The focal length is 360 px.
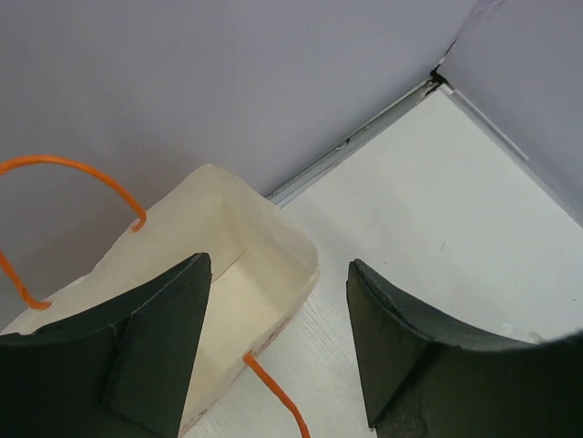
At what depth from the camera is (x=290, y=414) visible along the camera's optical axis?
0.45 m

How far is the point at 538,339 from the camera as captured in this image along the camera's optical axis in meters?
0.49

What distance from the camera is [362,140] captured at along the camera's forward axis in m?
0.58

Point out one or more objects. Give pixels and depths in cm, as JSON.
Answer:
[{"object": "cream paper bag", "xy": [228, 228], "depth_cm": 38.4}]

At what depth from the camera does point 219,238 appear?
38.9 centimetres

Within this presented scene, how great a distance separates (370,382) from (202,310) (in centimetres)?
6.8

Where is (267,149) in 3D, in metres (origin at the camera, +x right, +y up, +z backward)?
(-0.026, 0.086, -0.417)

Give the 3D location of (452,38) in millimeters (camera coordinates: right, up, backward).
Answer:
(251, 284, -546)

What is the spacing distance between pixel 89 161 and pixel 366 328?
0.21 meters

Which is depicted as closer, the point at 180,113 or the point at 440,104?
the point at 180,113

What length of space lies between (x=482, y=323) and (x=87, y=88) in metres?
0.53

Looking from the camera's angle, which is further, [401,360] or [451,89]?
[451,89]

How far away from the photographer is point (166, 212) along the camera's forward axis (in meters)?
0.29

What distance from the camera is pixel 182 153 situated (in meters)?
0.30

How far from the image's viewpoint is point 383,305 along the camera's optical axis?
0.09 meters

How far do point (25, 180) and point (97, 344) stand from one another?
7.91 inches

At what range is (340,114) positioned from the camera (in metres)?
0.48

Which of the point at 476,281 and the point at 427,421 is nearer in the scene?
the point at 427,421
